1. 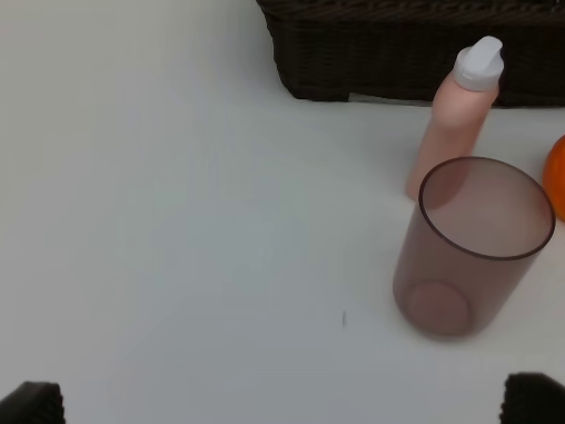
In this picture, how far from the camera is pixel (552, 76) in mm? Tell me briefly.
Close to 505 millimeters.
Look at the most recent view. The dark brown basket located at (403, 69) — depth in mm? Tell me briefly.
Maybe 498 millimeters.
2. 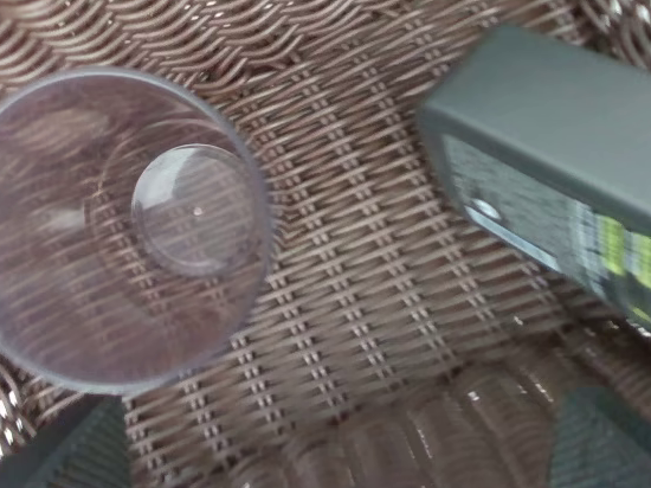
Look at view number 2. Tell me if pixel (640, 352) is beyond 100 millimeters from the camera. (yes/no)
yes
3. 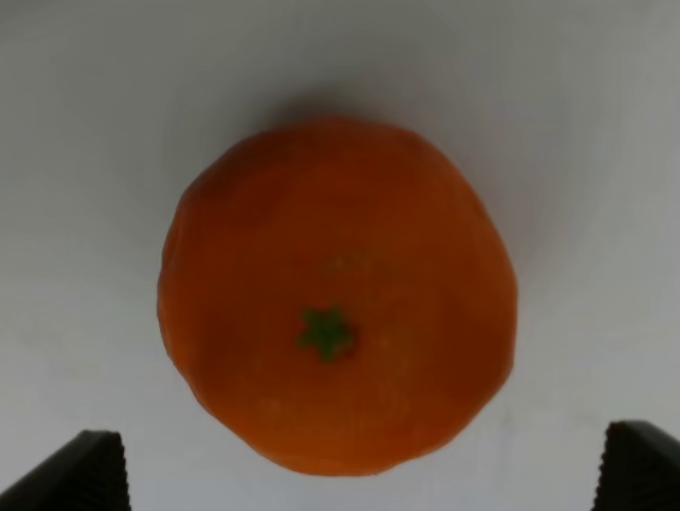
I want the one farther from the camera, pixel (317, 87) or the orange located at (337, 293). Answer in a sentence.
That would be pixel (317, 87).
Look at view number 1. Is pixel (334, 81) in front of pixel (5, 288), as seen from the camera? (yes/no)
no
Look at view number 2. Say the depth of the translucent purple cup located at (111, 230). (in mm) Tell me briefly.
Roughly 243 millimeters.
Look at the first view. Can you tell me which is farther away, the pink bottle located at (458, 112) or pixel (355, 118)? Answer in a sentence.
Pixel (355, 118) is the more distant one.
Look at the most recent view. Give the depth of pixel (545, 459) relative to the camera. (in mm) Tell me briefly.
191 millimeters from the camera.
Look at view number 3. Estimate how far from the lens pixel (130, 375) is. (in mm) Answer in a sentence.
It's 195 millimeters away.
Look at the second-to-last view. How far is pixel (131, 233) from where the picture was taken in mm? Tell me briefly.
About 256 millimeters from the camera.
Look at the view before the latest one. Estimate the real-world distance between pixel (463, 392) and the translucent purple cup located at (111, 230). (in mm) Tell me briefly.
Around 130 millimeters, point to point.
